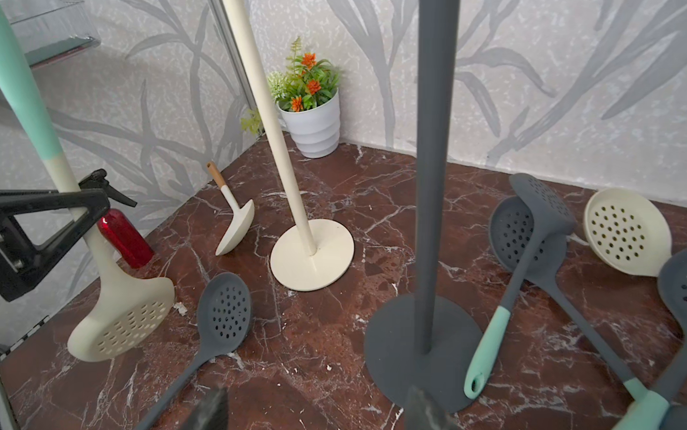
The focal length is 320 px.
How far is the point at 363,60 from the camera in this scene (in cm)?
63.5

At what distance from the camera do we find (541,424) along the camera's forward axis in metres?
0.33

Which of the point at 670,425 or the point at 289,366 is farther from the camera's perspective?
the point at 289,366

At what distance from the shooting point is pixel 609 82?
0.47m

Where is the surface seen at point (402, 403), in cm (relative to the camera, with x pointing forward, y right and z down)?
(35.1, 6.2, 19.0)

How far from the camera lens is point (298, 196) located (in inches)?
17.51

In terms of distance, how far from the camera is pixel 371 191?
1.996 feet

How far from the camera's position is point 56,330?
49.9 cm

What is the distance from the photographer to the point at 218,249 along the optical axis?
21.12 inches

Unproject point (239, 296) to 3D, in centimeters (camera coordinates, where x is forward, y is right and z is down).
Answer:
(44.1, -15.0, 10.8)

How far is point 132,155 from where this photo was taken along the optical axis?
0.65 meters

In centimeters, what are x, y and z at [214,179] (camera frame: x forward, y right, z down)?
(71.3, -30.0, -7.5)

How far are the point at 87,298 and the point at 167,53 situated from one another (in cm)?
48.8

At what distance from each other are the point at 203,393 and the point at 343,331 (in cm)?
19.3

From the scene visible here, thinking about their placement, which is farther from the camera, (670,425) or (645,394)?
(645,394)

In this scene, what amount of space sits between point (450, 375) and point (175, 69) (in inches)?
29.46

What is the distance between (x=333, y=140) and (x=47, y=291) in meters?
0.64

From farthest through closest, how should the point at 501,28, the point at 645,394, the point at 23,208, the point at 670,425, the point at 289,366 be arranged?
the point at 501,28 → the point at 289,366 → the point at 645,394 → the point at 670,425 → the point at 23,208

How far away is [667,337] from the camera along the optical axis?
1.201 feet

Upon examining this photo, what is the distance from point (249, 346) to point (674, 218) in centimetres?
58.7

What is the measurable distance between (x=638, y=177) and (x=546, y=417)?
1.238 ft

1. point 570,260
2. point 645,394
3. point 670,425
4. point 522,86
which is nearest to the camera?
point 670,425

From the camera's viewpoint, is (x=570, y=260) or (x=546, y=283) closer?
(x=546, y=283)
